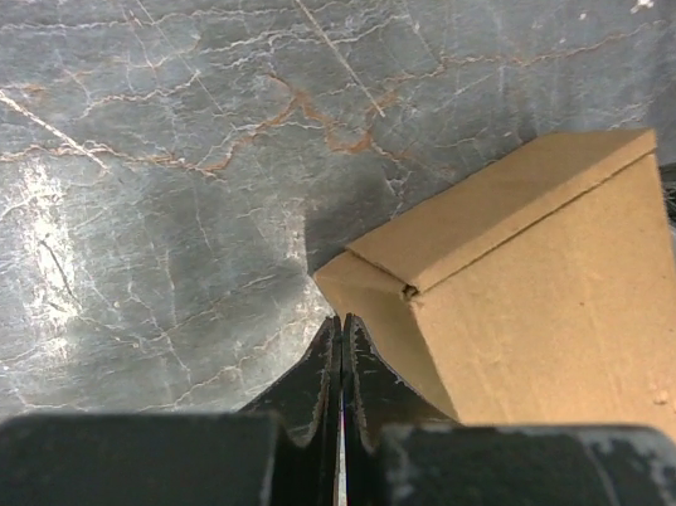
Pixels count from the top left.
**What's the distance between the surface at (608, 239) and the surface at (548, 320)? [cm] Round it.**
3 centimeters

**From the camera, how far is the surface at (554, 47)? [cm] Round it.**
19 centimeters

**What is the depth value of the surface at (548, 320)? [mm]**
145 millimeters

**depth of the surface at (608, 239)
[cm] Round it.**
15 centimeters

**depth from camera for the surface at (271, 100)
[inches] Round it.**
6 inches

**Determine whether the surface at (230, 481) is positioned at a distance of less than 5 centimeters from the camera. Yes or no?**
yes

